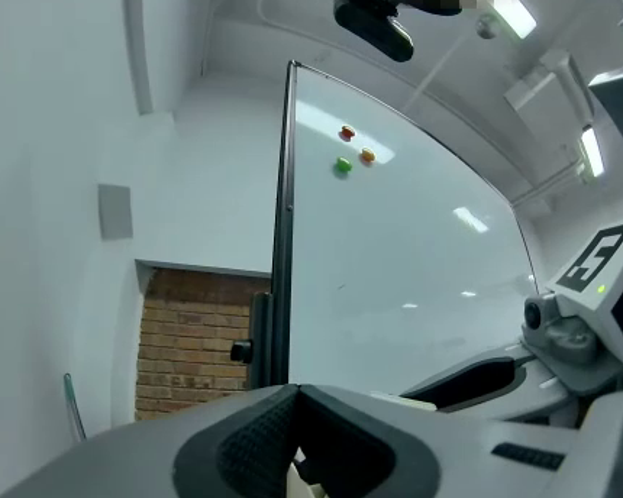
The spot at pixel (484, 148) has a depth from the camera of 2148 mm.
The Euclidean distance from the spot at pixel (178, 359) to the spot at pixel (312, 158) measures 958 mm.
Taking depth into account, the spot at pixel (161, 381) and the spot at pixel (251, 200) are 962 mm apart.
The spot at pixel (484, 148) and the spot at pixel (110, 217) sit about 3338 mm from each other.
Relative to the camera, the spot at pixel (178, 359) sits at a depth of 780 mm.
